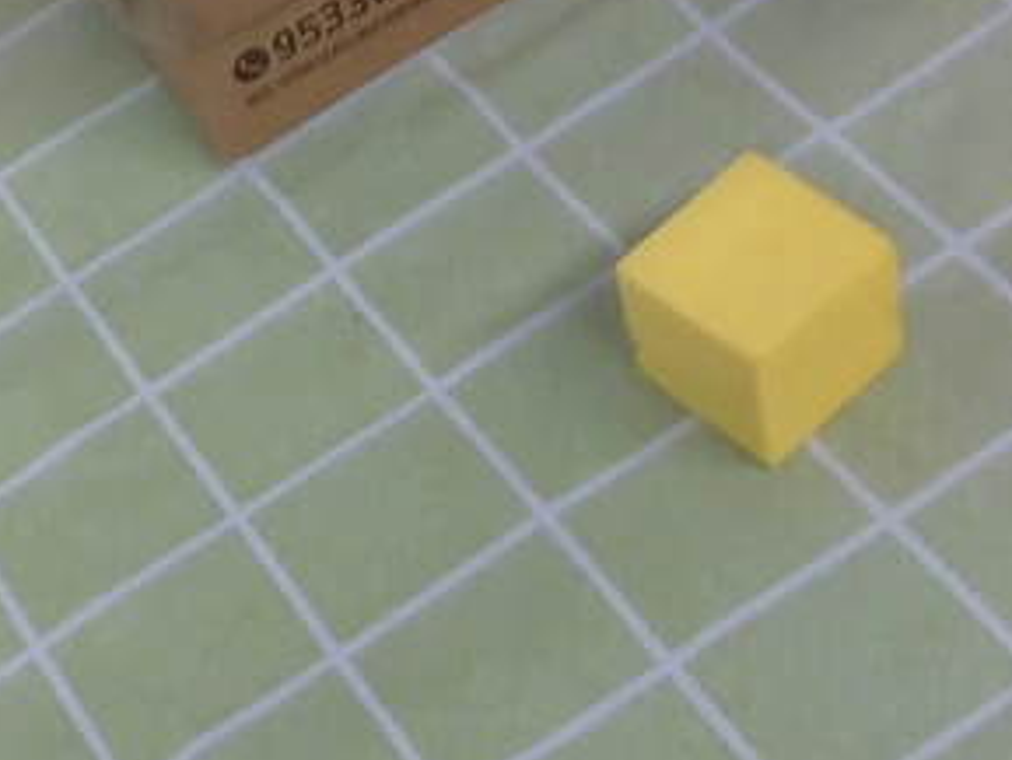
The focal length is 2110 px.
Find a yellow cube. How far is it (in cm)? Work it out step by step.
Position in the image: (761, 306)
Edge pixels: (666, 393), (861, 217)
Size in pixels = sqrt((861 - 666)**2 + (393 - 217)**2) = 263 px
Physical size ~ 5.0 cm
Depth = focal length * physical size / size in pixels = 2110 * 5.0 / 263 = 40.1 cm
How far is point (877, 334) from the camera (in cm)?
39.6
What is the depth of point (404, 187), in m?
0.465
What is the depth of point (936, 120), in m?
0.436
